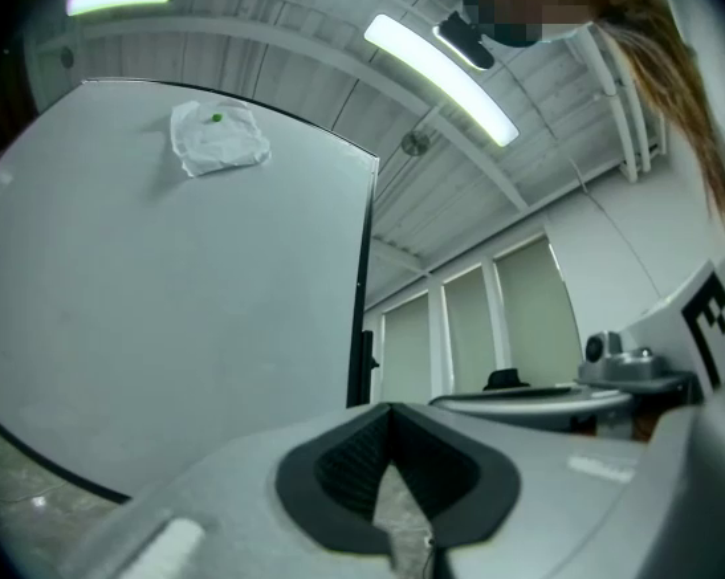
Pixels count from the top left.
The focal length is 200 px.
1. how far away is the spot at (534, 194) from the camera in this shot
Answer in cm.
approximately 148.8 centimeters
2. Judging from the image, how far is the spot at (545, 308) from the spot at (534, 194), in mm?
approximately 1134 millimeters
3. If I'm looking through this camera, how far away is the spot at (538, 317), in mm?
approximately 1504 millimeters
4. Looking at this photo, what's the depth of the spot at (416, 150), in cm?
approximately 113.6 centimeters
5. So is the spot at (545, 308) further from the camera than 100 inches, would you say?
no
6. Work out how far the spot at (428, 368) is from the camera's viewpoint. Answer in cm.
approximately 242.6 centimeters
